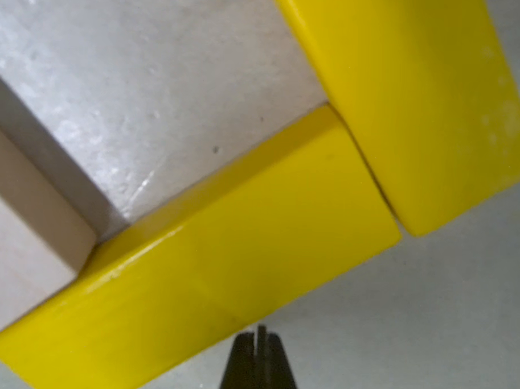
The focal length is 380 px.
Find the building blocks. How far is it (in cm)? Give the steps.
Pixel: (188, 299)
Endpoints: (13, 370), (365, 171)
Size in pixels = √((365 - 13)² + (370 - 171)²) = 404 px
Actual size ≈ 8.9 cm
Depth = focal length · actual size / size in pixels = 380 · 8.9 / 404 = 8.4 cm
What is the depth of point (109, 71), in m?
0.081
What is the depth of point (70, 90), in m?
0.082
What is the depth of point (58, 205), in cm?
8.7
